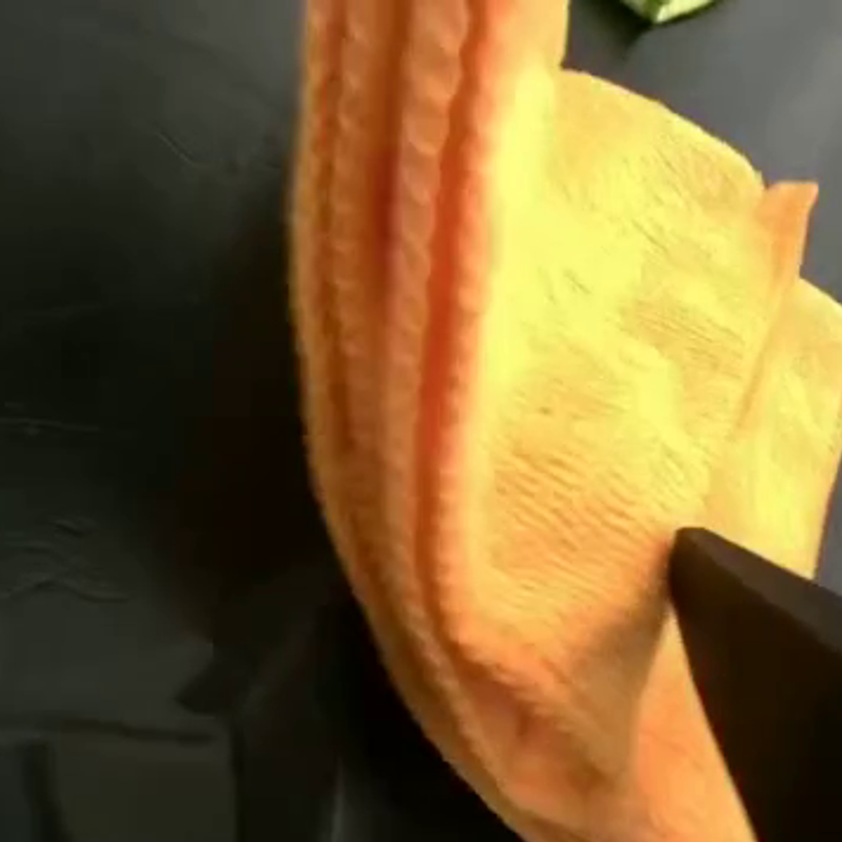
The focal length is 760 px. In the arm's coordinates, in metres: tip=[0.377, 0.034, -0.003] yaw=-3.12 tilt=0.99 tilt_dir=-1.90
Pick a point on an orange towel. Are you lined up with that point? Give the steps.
Orange towel: at (585, 367)
Going straight down, the gripper lands at: (518, 558)
Offset right in the image ≈ 0.007 m
Offset up in the image ≈ 0.029 m
Image right, in the arm's axes = (cos(yaw), sin(yaw)) = (cos(-3.12), sin(-3.12)) = (-1.000, -0.022)
Image up, in the arm's axes = (-sin(yaw), cos(yaw)) = (0.022, -1.000)
Move = offset right × image right + offset up × image up = 0.007 × (-1.000, -0.022) + 0.029 × (0.022, -1.000) = (-0.006, -0.029) m
Target = tip + move = (0.377, 0.034) + (-0.006, -0.029) = (0.371, 0.005) m
Distance to move = √((-0.006)² + (-0.029)²) = 0.030 m
Lined up (within 0.02 m)? 0.030 ≥ 0.02, so no
